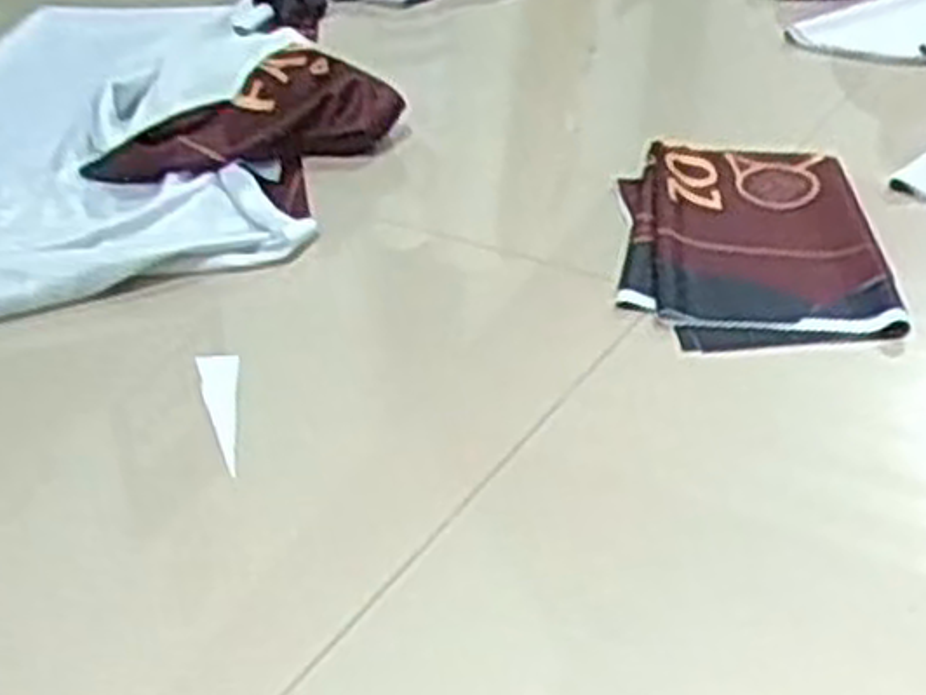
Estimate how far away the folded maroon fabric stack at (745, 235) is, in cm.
89.7
